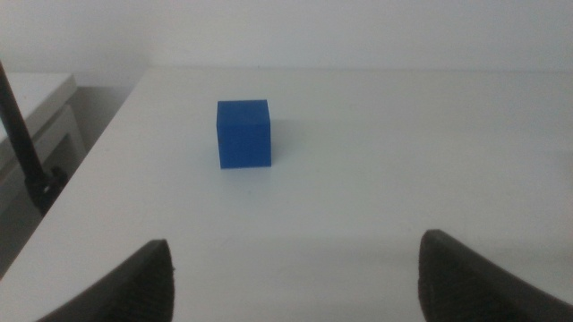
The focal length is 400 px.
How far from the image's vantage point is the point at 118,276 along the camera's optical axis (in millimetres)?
93

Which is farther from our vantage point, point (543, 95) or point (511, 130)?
point (543, 95)

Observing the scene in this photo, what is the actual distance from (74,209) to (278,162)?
191 mm

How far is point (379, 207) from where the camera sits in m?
0.359

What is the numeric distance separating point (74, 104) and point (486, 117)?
0.621 m

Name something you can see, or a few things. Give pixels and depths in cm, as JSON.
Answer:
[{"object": "dark pole", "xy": [21, 134], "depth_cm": 42.9}]

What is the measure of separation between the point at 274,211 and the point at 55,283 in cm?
17.1

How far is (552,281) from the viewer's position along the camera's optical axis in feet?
0.958

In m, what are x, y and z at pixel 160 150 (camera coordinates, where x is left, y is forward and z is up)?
(0.139, 0.433, 0.013)

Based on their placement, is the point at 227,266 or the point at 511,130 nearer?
the point at 227,266

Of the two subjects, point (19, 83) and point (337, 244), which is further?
point (19, 83)

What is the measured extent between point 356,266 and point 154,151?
250 mm

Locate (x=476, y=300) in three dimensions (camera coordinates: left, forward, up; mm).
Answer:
(-39, 85, -29)

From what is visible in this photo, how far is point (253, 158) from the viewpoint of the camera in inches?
15.77

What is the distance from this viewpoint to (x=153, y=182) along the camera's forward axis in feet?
1.268

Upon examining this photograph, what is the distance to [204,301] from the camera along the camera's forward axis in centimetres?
27.8

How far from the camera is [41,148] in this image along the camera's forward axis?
1.728ft

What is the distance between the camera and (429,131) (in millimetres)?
469
